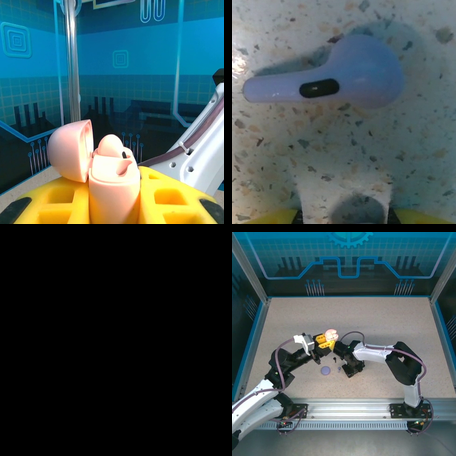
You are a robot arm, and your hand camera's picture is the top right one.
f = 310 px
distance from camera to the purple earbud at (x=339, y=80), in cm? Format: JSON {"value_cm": 5.6}
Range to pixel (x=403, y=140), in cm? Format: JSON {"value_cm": 7.8}
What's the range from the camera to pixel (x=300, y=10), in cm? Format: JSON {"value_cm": 6.3}
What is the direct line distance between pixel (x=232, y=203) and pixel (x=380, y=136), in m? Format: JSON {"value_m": 0.047}
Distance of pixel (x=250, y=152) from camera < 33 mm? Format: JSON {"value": false}
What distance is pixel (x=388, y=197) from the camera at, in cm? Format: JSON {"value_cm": 8.8}
